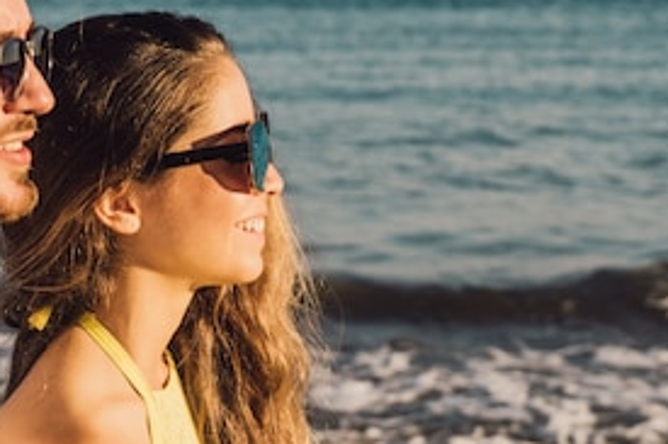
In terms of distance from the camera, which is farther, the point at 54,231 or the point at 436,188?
the point at 436,188

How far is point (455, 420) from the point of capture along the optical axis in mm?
8554

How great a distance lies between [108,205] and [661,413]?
20.1 ft

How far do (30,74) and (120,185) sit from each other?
0.60 m

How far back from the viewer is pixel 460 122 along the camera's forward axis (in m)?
23.4

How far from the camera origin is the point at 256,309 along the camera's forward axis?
137 inches

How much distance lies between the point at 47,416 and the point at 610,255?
1125cm

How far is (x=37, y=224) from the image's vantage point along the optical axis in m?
3.08

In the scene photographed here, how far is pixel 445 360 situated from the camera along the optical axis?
10190mm

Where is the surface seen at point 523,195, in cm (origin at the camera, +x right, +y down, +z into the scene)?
(187, -26, 1699)

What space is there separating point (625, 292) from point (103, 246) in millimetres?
9522

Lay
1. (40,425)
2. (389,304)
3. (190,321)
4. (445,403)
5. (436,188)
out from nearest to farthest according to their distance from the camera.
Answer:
(40,425), (190,321), (445,403), (389,304), (436,188)

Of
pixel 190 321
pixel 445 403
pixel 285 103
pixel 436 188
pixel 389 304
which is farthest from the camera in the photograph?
pixel 285 103

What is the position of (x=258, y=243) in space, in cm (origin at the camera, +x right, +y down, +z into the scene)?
(-15, 4, 329)

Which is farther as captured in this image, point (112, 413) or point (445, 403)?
point (445, 403)

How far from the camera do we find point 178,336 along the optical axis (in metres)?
3.39

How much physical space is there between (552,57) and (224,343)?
31.8 meters

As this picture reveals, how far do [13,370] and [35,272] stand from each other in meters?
0.18

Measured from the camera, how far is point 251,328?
3448 mm

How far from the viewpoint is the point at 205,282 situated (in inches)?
126

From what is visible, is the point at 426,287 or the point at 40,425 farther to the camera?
the point at 426,287

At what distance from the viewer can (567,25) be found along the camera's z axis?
44516mm

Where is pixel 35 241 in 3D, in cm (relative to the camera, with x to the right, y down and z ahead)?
(-54, 3, 307)
